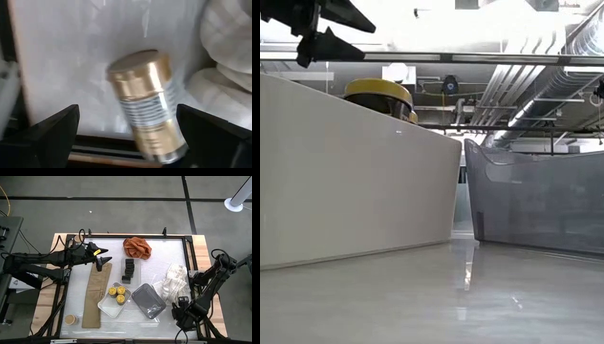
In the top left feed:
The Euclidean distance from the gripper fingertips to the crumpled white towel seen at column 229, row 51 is 9 centimeters.
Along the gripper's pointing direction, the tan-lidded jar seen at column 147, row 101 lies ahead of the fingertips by 3 centimeters.
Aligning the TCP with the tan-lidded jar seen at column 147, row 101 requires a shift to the right.
